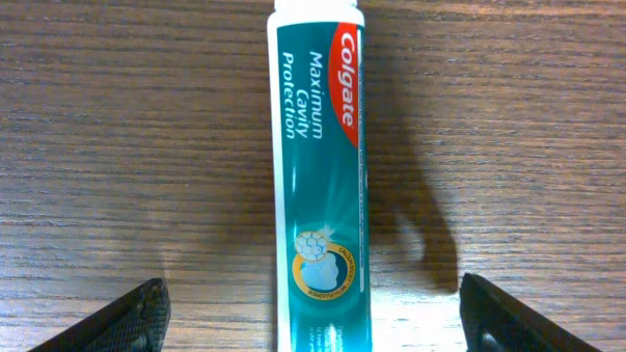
How far away from the viewer does point 322,119 sit, in inches?
2.8 inches
How far away from the viewer does point 566,259 sit, in inches?
4.1 inches
How far away from the viewer does point 376,209 sit, in inches?
3.8 inches
How far away from the viewer does point 575,85 sit, in inches?
3.8 inches
How far away from the viewer does point 523,258 sit, in inches?
4.1 inches
